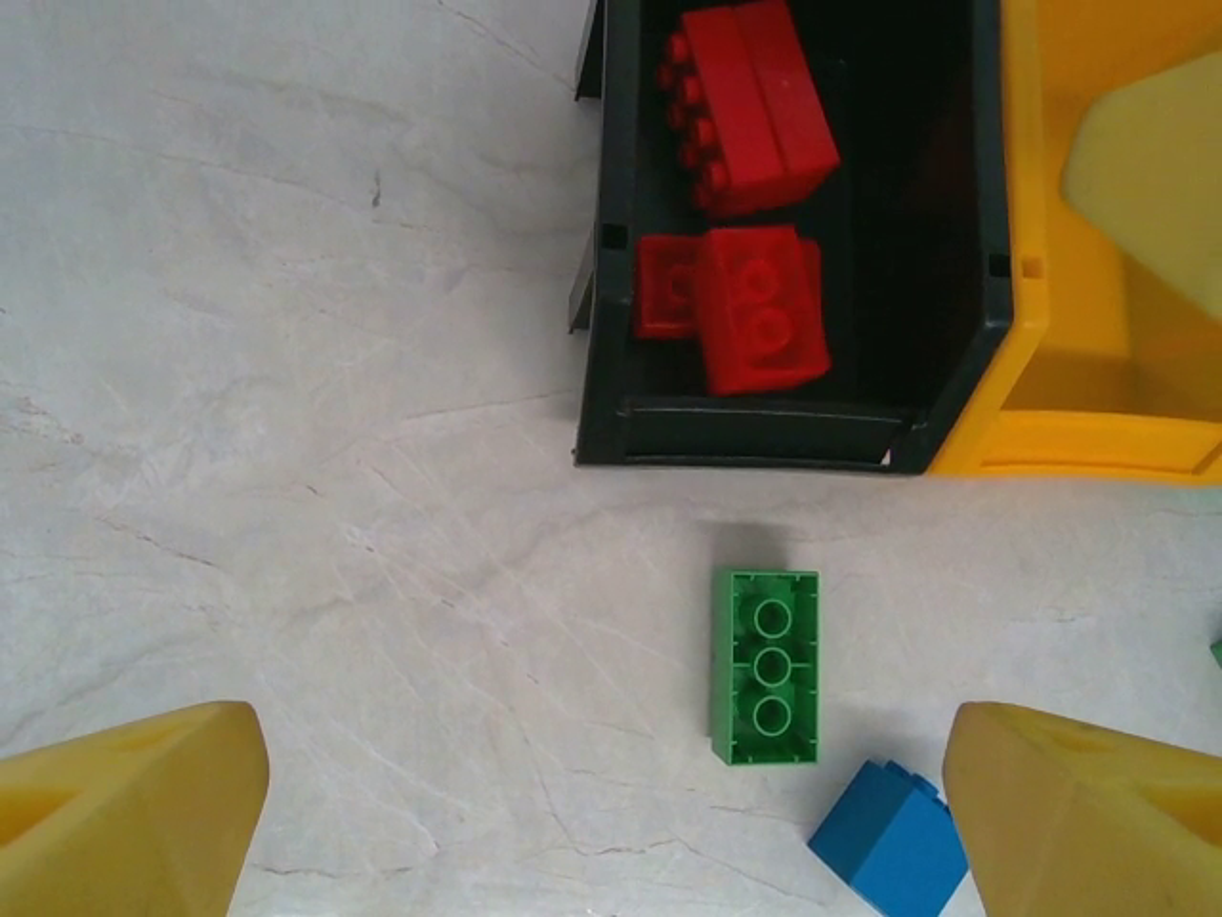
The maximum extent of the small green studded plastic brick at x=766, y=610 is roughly 0.064 metres.
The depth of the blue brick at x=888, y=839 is 0.241 metres.
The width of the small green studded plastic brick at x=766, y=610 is 0.035 metres.
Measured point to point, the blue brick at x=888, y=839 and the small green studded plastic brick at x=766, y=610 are 0.082 metres apart.
